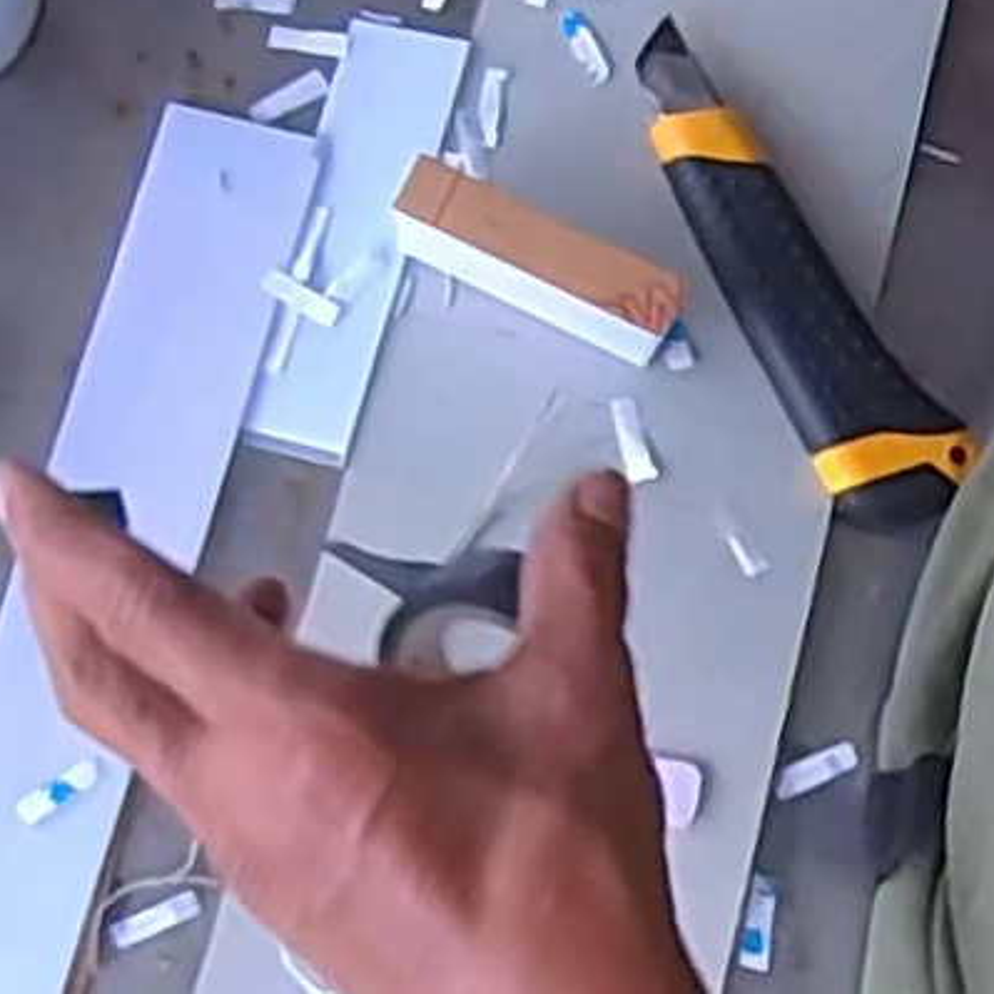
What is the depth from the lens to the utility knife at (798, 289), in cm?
49.9
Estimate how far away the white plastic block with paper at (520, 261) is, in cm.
48.6
